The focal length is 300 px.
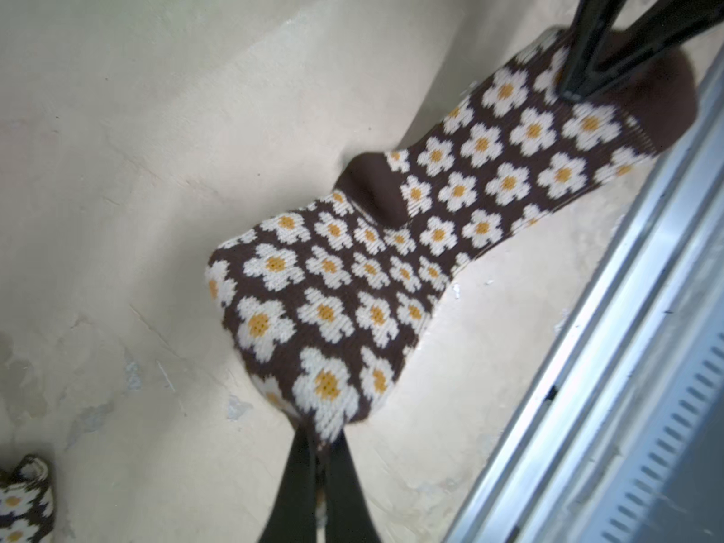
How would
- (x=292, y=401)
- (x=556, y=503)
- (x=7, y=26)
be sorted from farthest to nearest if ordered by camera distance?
1. (x=556, y=503)
2. (x=7, y=26)
3. (x=292, y=401)

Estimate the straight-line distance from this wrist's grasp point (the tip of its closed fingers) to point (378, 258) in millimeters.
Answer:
88

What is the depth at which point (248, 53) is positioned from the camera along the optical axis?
17.6 cm

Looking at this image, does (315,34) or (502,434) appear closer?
(315,34)

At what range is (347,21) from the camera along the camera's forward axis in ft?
0.605

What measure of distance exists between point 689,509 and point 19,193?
499mm

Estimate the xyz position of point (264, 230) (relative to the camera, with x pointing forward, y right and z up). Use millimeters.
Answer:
(130, -44, 17)

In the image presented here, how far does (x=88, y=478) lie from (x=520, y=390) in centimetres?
29.4

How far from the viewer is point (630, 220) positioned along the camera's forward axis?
22.9 cm

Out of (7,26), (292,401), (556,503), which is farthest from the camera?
(556,503)

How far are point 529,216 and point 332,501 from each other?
169mm

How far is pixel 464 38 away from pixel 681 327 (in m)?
0.244

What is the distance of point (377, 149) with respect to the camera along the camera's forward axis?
19.4 cm

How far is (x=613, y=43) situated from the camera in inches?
5.61

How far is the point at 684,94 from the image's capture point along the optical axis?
147 millimetres

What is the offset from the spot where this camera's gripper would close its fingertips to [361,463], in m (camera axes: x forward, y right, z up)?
(0.116, 0.008, -0.075)

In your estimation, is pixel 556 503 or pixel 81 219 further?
pixel 556 503

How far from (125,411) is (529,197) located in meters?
0.274

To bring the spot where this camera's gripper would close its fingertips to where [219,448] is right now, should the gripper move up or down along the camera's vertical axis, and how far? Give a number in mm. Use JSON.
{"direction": "down", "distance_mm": 61}

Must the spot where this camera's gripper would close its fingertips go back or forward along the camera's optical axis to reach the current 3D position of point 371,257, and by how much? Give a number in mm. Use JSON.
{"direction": "forward", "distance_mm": 65}

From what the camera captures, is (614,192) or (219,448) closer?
(219,448)

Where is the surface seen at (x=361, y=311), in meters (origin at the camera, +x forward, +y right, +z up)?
(0.124, -0.001, -0.015)

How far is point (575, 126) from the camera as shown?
0.532 ft

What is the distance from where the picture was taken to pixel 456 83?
19.9cm

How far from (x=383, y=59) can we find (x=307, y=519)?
0.216 m

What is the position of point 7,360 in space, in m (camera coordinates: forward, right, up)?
(0.168, -0.221, -0.052)

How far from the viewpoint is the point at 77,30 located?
0.159 meters
